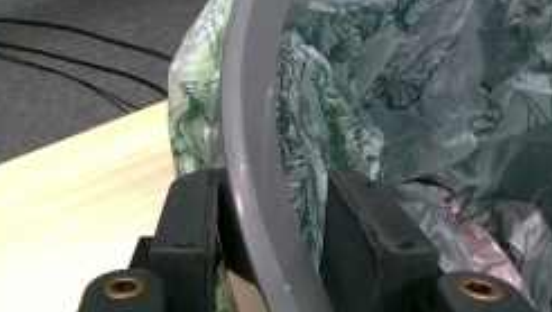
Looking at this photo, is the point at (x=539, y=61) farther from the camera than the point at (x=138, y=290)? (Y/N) Y
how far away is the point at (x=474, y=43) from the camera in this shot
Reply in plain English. Along the camera's viewing axis, the point at (x=474, y=43) is 22.5 cm out.
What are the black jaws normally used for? Gripping objects
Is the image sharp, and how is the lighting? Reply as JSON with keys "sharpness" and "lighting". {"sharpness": "slightly soft", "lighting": "adequate"}
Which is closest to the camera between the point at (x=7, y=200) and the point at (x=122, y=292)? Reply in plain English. Between the point at (x=7, y=200) and the point at (x=122, y=292), the lens is nearest to the point at (x=122, y=292).
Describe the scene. Two black gripper jaws sit on either side of a curved grey rim, with crinkled translucent plastic printed with green patterns around it. A pale wooden surface is on the left, and dark cables run across a grey floor at the upper left.
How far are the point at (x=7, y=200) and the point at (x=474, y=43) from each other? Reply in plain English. The point at (x=7, y=200) and the point at (x=474, y=43) are 36.3 cm apart.
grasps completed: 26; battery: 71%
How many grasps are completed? 26 grasps have been completed.
